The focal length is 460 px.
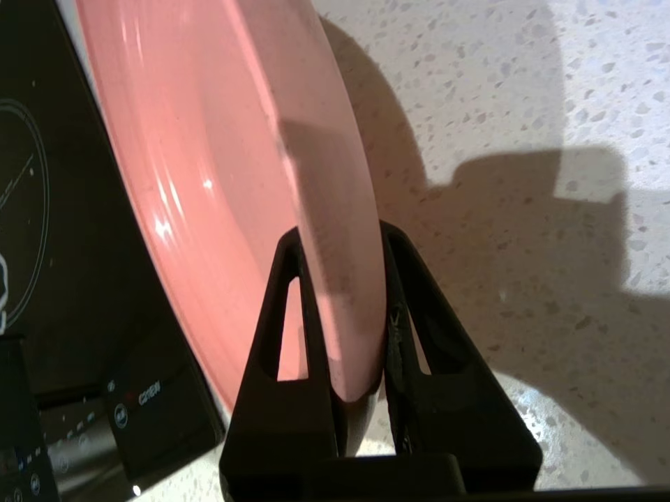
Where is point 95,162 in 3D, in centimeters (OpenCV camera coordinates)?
(-16.0, -5.9, 29.2)

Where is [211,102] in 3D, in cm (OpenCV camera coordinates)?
(-5.1, -6.1, 18.3)

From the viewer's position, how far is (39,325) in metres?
0.319

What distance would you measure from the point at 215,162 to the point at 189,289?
0.207ft

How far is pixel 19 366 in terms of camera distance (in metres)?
0.330

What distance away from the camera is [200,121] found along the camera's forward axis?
195mm

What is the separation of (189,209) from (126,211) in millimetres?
81

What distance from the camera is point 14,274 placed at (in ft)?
1.129

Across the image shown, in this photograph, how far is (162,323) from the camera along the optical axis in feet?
0.809

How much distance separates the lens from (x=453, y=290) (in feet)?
0.593

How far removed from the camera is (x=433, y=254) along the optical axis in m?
0.185

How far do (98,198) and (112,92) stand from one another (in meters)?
0.103

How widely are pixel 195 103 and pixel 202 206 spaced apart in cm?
4.6

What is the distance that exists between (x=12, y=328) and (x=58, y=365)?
0.251 ft

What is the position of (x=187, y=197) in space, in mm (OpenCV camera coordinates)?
(-71, -26, 213)

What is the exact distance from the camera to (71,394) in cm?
29.1

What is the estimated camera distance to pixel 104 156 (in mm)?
286
